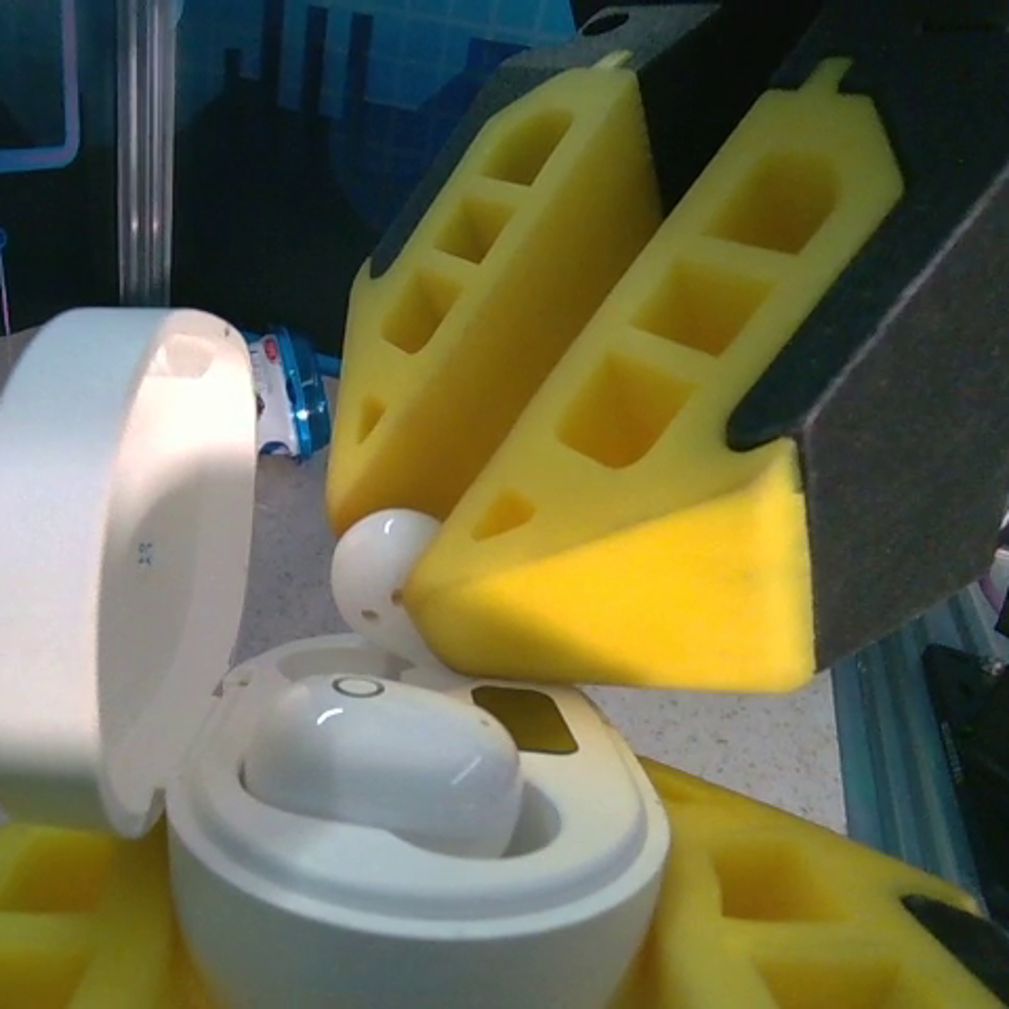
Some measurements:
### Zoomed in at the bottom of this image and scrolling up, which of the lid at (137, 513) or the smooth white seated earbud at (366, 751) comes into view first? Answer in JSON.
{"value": "the smooth white seated earbud"}

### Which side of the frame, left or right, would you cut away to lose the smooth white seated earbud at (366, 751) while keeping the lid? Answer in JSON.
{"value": "right"}

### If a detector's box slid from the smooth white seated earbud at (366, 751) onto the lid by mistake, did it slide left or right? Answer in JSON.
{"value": "left"}

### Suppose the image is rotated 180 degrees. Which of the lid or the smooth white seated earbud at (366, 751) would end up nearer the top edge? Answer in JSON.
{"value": "the smooth white seated earbud"}

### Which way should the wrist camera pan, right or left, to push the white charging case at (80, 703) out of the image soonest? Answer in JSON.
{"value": "right"}

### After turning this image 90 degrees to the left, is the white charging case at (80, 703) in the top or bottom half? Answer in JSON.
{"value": "bottom"}

